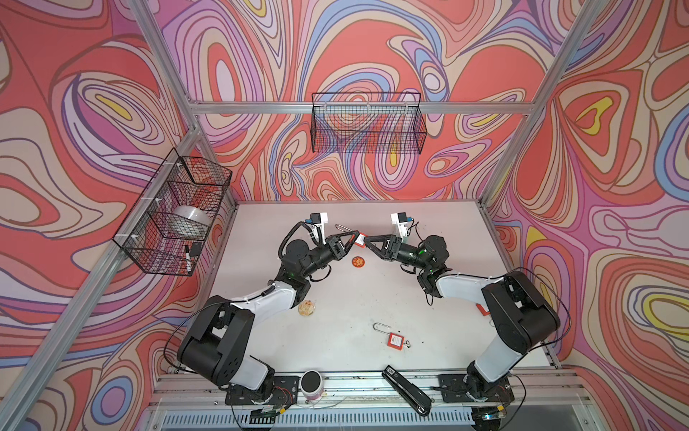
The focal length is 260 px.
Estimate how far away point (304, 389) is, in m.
0.70
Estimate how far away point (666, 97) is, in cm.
55.4
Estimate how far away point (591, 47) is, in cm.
74.0
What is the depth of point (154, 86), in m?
0.78
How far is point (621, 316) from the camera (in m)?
0.64
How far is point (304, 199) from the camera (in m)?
1.26
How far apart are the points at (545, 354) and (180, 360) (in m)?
0.99
